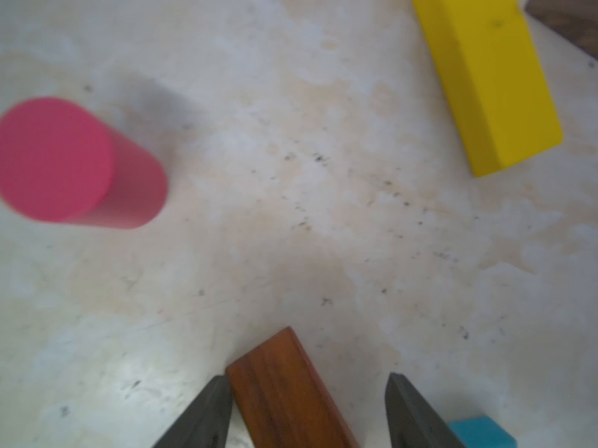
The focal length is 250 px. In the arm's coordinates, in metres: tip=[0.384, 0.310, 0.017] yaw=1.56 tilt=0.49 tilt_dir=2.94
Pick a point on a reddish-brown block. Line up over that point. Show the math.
Reddish-brown block: pixel (267, 372)
Spot straight below the gripper: (311, 374)
Offset right in the picture ~ -0.016 m
Offset up in the picture ~ 0.008 m
Picture right, in the arm's axes = (cos(yaw), sin(yaw)) = (cos(1.56), sin(1.56)) = (0.011, 1.000)
Picture up, in the arm's axes = (-sin(yaw), cos(yaw)) = (-1.000, 0.011)
Move = offset right * picture right + offset up * picture up = -0.016 * (0.011, 1.000) + 0.008 * (-1.000, 0.011) = (-0.008, -0.016) m
Goal = tip + move = (0.384, 0.310) + (-0.008, -0.016) = (0.376, 0.294) m
Length of the move = sqrt((-0.008)**2 + (-0.016)**2) = 0.018 m
Lined up before the move (within 0.02 m)? 0.018 < 0.02, so yes
